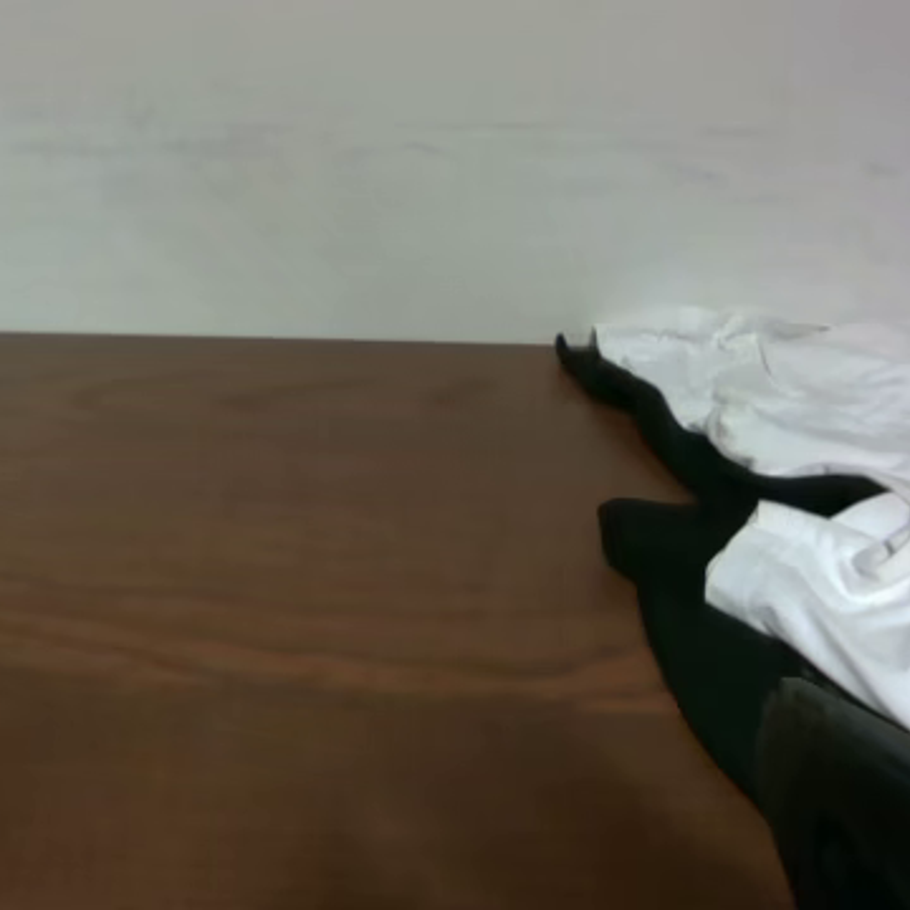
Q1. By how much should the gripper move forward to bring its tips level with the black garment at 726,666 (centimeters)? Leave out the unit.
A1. 19.0

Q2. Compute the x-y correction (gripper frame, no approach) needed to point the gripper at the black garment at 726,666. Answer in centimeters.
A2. 15.0 to the right, then 14.2 down

